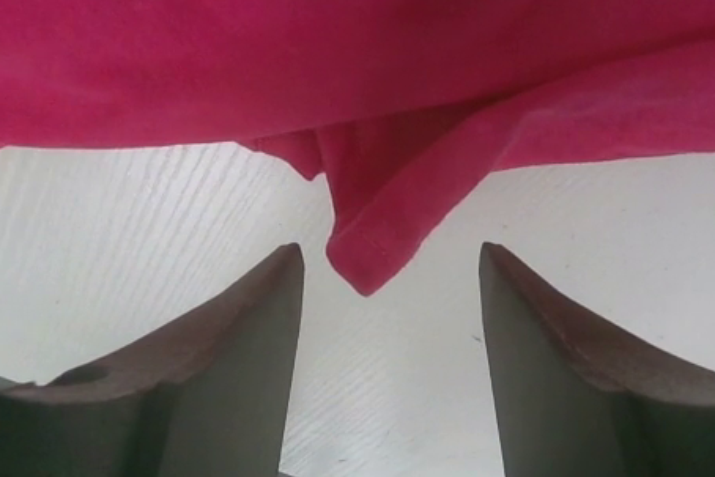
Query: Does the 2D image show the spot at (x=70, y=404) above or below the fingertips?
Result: below
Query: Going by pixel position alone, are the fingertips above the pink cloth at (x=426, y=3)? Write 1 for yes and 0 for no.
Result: 0
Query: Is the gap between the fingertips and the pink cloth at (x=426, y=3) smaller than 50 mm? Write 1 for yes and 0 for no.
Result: 0
